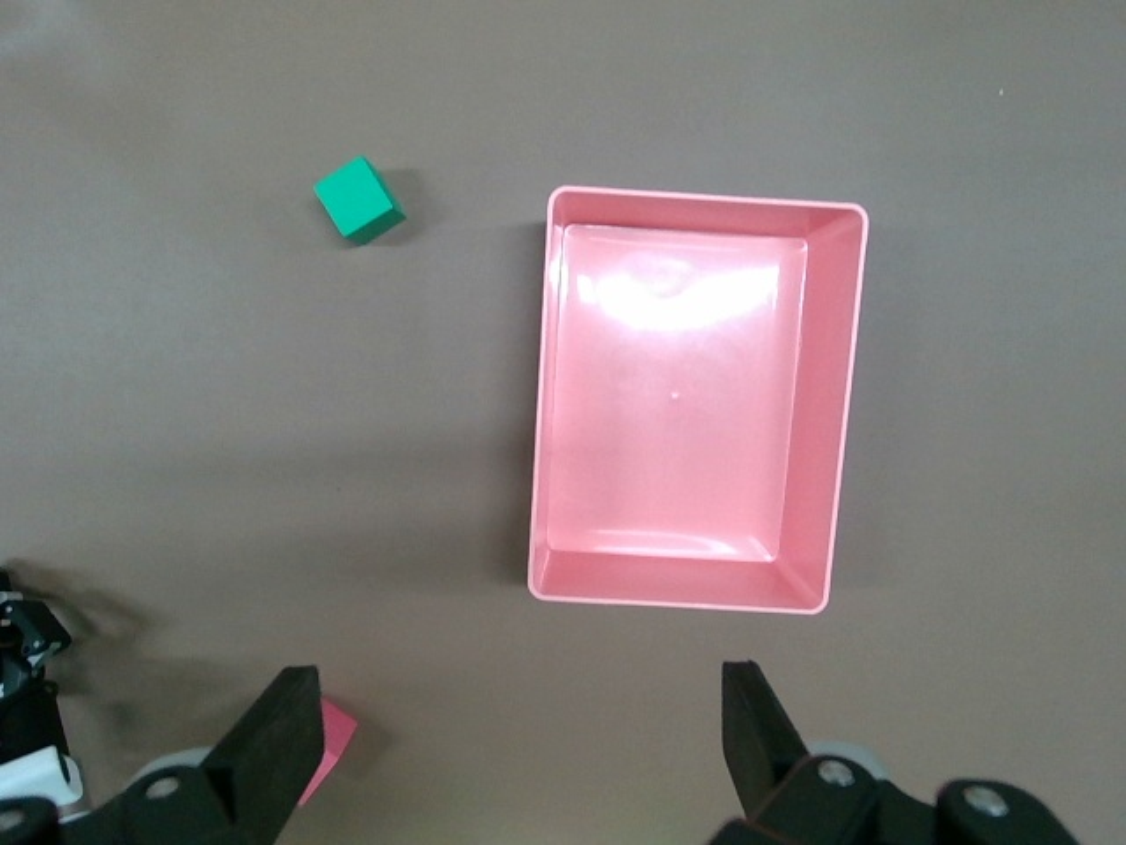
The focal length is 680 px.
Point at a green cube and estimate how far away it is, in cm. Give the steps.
Location: (354, 194)
Opposite edges: (333, 219), (384, 185)
Size in pixels = √((384 - 333)² + (219 - 185)²) = 61 px
True size ≈ 5.1 cm
Depth = focal length · true size / size in pixels = 680 · 5.1 / 61 = 56.9 cm
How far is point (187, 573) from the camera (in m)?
0.65
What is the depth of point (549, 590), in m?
0.56
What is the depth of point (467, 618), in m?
0.66
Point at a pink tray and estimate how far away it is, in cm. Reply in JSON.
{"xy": [701, 315], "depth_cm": 61.5}
